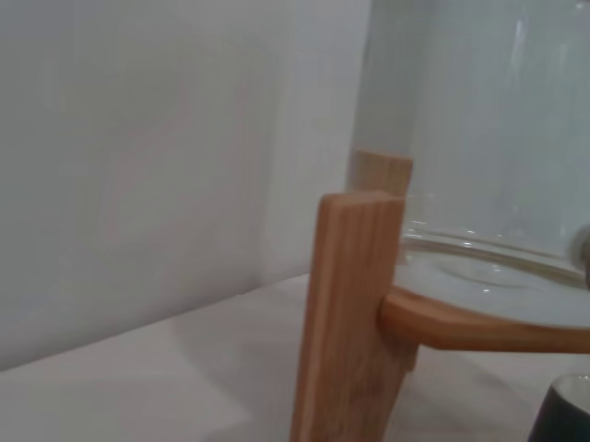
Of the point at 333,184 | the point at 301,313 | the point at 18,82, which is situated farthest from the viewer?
the point at 333,184

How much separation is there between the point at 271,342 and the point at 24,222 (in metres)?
0.17

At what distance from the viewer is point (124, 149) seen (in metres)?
0.36

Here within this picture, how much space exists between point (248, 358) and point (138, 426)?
9.0 centimetres

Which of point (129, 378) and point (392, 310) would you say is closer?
point (392, 310)

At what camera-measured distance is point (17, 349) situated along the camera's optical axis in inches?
13.31

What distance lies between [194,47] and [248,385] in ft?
0.72

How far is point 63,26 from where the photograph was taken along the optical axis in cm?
30.3

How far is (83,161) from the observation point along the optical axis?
0.34m

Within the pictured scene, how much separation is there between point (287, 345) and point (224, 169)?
0.460 feet

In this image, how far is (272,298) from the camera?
450 millimetres

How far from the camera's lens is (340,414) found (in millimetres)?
230

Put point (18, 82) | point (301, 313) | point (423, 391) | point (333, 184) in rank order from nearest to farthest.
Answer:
point (18, 82) < point (423, 391) < point (301, 313) < point (333, 184)

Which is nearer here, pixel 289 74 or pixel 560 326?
pixel 560 326

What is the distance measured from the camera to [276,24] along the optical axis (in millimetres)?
423

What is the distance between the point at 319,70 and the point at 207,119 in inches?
4.98

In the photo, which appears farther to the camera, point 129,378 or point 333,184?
point 333,184

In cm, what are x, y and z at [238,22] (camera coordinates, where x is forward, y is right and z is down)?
(39.4, -3.5, -14.0)

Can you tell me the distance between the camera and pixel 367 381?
234mm

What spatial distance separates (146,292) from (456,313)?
9.90 inches

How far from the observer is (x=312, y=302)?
0.21m

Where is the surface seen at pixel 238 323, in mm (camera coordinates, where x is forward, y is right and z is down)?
(404, -36, 72)

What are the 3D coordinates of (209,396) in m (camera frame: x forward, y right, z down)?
(0.317, -0.044, 0.097)
